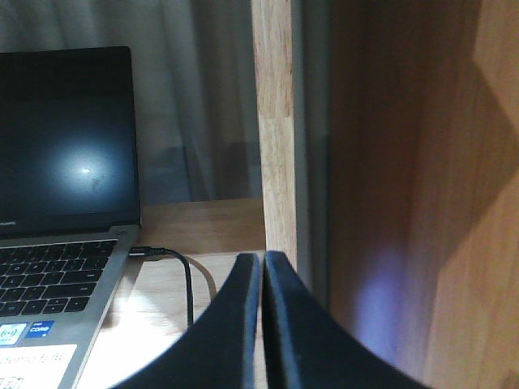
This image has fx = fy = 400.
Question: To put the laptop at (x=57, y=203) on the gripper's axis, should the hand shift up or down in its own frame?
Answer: down

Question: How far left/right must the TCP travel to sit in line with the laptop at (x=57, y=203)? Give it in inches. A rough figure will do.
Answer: left by 9 inches

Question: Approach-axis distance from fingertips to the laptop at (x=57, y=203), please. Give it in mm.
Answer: 340 millimetres

